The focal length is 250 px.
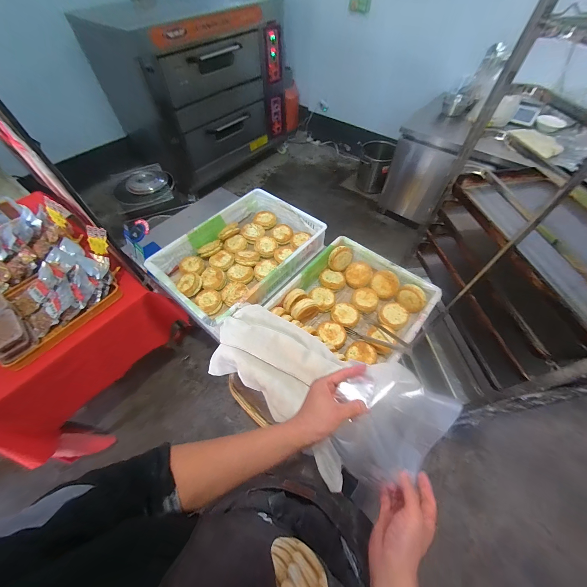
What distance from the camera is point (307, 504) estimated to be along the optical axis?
0.452 m

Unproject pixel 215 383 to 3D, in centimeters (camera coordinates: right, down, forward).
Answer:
(-47.8, 55.4, 156.8)

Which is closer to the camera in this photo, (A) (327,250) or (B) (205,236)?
(A) (327,250)

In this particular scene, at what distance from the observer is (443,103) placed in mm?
1880

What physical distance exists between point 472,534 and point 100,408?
2.061 m

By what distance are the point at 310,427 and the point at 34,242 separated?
1.565m

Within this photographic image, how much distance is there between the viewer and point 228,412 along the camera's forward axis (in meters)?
1.530

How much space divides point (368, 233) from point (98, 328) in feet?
6.367

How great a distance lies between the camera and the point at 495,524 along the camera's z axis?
4.174 ft

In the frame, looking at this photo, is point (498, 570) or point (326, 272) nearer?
point (326, 272)

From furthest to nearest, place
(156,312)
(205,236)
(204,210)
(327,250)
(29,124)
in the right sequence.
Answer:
(29,124), (204,210), (156,312), (205,236), (327,250)

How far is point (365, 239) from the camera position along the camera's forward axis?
217.7cm

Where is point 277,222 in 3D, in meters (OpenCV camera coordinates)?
(-0.074, -0.337, 1.197)

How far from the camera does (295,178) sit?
2602 mm

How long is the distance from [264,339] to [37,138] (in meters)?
2.471

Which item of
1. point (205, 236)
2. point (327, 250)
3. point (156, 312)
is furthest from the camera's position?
point (156, 312)

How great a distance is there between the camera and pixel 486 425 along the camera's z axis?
134.3 centimetres

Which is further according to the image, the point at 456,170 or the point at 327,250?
the point at 327,250

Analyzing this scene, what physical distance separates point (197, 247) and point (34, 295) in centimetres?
73.1

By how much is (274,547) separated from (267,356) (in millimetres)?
421

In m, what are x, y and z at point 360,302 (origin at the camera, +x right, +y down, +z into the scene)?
(0.244, 0.032, 0.913)

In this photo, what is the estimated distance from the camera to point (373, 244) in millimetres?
2190

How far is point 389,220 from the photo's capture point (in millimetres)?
2276
